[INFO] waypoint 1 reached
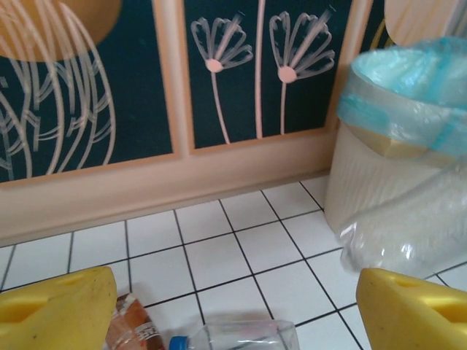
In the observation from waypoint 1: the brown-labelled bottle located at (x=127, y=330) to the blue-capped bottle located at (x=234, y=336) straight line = 147 mm.
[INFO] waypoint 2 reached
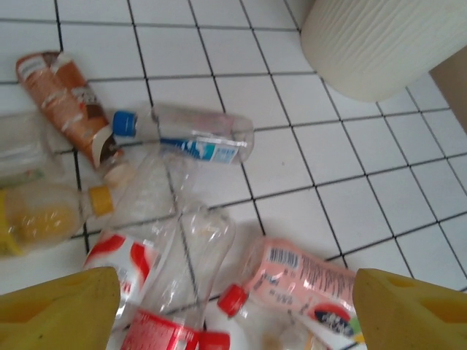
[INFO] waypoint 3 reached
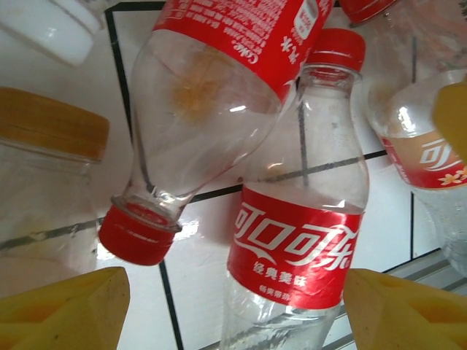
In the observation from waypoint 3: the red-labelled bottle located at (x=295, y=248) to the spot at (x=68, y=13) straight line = 135 mm.
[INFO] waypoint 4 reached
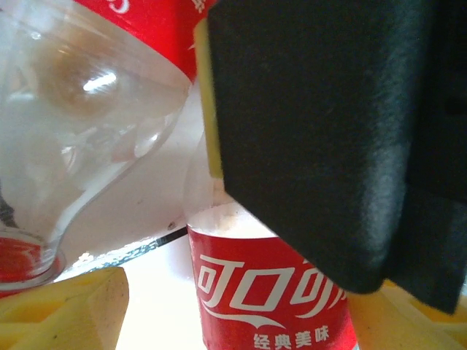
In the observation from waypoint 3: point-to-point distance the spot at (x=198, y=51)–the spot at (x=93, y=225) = 102 mm.
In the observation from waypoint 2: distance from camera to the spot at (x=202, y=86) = 424 mm.
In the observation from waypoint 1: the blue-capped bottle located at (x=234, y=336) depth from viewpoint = 411 mm.
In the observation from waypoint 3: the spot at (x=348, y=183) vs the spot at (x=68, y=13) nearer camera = The spot at (x=68, y=13).
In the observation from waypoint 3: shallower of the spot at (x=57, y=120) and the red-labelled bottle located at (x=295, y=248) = The spot at (x=57, y=120).
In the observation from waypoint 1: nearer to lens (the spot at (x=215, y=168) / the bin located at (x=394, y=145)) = The bin located at (x=394, y=145).
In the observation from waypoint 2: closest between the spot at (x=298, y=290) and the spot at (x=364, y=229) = The spot at (x=298, y=290).
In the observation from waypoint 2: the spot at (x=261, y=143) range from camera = 416 mm.
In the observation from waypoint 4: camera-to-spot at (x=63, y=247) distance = 111 mm.
